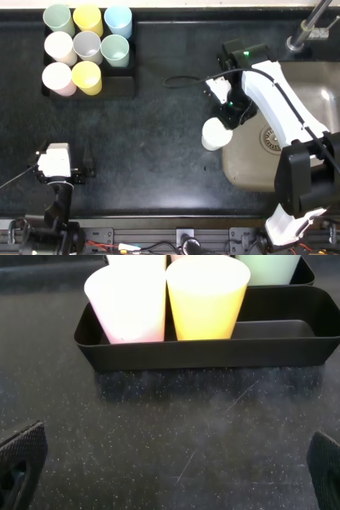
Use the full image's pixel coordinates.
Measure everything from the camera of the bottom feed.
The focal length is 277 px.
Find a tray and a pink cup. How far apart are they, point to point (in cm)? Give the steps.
Tray: pixel (284, 331), depth: about 31.5 cm
Pink cup: pixel (125, 301), depth: about 23.6 cm
Difference across the image: about 17.2 cm
Depth difference = 31.5 - 23.6 = 7.9 cm
Distance = sqrt(difference across the image^2 + depth difference^2) = sqrt(17.2^2 + 7.9^2) = 18.9 cm
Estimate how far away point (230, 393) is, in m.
0.264
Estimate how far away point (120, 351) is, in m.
0.267
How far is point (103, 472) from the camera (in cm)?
21.9
